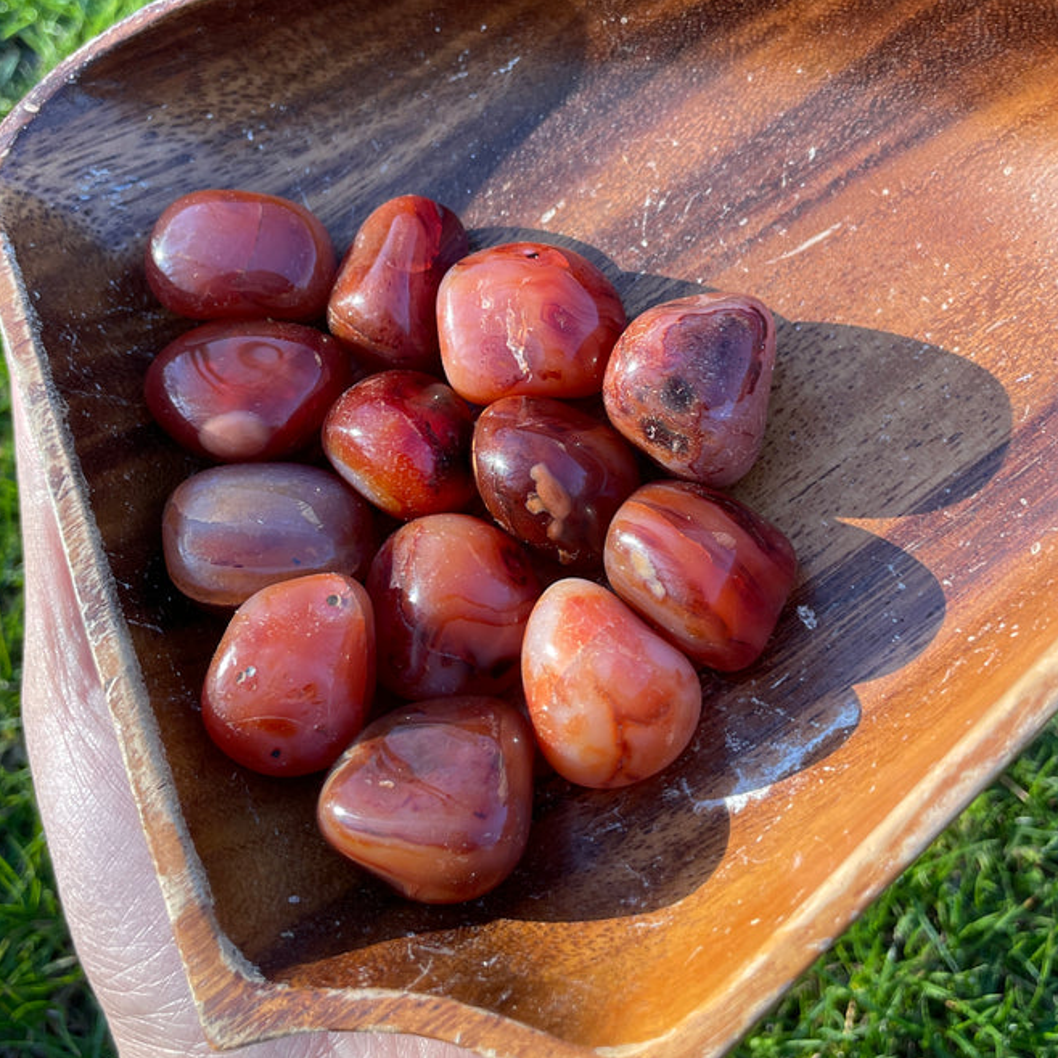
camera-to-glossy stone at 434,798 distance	0.28 metres
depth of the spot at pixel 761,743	0.30 metres
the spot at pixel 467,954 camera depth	0.28 metres
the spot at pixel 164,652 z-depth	0.31 metres
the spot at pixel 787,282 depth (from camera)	0.33 metres
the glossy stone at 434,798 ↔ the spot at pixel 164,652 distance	0.05 metres
